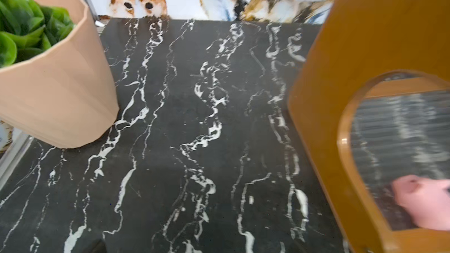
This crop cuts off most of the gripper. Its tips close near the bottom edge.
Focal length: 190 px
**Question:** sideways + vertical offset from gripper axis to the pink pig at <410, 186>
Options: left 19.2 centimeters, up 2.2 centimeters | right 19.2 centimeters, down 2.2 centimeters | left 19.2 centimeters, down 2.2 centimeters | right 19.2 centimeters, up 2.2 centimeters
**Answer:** right 19.2 centimeters, down 2.2 centimeters

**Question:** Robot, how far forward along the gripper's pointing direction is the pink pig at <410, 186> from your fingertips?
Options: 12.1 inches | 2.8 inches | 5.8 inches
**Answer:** 2.8 inches

